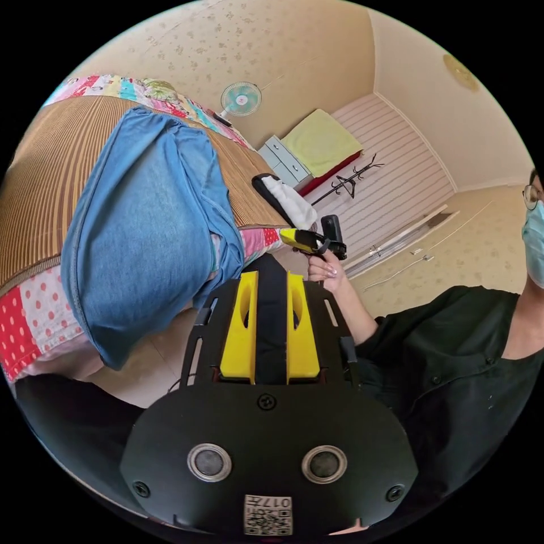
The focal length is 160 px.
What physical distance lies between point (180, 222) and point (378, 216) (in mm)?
3027

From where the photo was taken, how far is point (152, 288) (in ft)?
0.755

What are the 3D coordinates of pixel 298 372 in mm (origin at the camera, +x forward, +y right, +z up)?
(62, 11, -41)

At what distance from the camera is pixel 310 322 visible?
0.273ft

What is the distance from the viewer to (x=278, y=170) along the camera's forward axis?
2275 millimetres

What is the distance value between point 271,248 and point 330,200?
8.190 ft

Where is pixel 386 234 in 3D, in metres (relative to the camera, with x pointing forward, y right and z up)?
(2.368, 1.979, 0.754)

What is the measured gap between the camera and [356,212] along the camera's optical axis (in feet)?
8.094

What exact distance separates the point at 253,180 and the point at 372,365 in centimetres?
100.4

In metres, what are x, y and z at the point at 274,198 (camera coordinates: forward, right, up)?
(0.878, 0.001, 0.469)

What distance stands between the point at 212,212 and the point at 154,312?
0.938 feet

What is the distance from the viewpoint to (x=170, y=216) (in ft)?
0.937

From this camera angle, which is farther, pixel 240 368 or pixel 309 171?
pixel 309 171

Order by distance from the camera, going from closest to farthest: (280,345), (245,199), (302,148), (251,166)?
(280,345)
(245,199)
(251,166)
(302,148)

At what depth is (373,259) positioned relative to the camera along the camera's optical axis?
7.469 feet

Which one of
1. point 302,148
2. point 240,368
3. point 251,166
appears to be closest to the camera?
point 240,368

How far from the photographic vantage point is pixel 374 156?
78.98 inches

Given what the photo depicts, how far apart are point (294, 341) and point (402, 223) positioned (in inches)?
127.60

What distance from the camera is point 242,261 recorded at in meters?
0.409

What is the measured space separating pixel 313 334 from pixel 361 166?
322.7 cm

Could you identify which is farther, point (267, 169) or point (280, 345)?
point (267, 169)

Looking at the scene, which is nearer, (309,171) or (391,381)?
(391,381)

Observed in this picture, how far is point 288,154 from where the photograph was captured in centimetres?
216.0
